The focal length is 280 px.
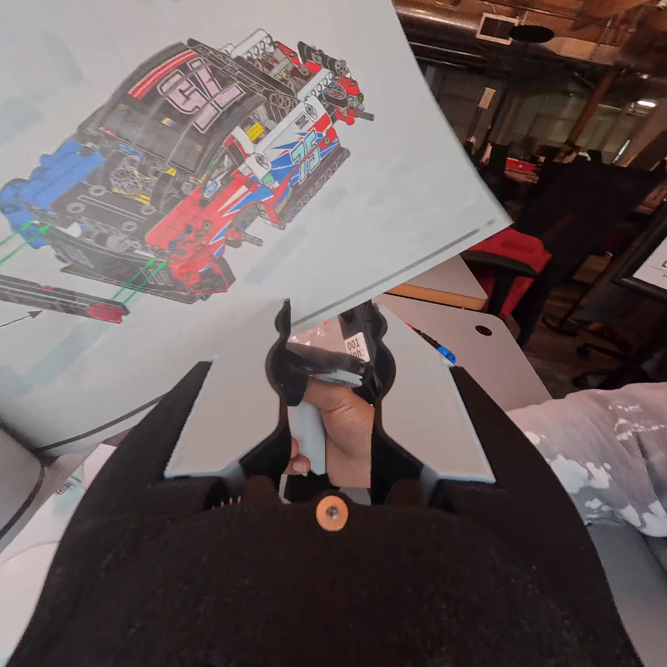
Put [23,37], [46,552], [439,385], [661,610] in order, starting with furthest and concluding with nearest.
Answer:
[661,610]
[46,552]
[23,37]
[439,385]

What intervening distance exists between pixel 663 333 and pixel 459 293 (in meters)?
0.392

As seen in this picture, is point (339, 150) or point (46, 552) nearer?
point (339, 150)

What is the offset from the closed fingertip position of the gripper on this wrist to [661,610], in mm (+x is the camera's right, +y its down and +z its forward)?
(310, 275, 111)

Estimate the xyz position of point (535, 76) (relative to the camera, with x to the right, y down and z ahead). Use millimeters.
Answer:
(3443, -4384, 4769)

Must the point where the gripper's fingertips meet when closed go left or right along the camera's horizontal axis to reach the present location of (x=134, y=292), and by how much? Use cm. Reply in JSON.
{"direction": "left", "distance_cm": 9.0}

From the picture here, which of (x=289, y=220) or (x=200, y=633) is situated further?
(x=289, y=220)

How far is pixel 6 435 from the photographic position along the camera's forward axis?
0.116 metres

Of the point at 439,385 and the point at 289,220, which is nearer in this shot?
the point at 439,385

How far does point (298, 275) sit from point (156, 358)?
0.080 meters

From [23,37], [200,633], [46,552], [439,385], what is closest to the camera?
[200,633]

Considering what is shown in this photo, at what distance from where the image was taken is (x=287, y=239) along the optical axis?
13.9cm

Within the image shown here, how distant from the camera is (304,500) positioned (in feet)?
0.930

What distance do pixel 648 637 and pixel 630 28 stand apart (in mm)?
7515

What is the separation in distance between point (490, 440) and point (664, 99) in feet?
24.015

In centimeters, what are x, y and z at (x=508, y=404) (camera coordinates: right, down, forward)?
(27.7, 11.3, 44.3)

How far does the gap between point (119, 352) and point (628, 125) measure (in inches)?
288.15

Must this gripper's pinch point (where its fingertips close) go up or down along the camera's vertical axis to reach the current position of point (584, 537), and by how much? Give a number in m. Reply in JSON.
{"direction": "down", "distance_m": 0.052}

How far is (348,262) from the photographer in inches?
5.72

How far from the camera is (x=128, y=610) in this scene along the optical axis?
41mm

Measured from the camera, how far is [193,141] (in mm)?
125

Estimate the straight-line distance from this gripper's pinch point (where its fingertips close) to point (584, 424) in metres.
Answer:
0.301

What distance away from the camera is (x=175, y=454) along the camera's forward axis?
0.066 meters

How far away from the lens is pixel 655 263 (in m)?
0.522

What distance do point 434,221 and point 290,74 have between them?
0.098 m

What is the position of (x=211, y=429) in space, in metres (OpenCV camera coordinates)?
(-0.031, 0.025, 0.072)

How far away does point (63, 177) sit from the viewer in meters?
0.115
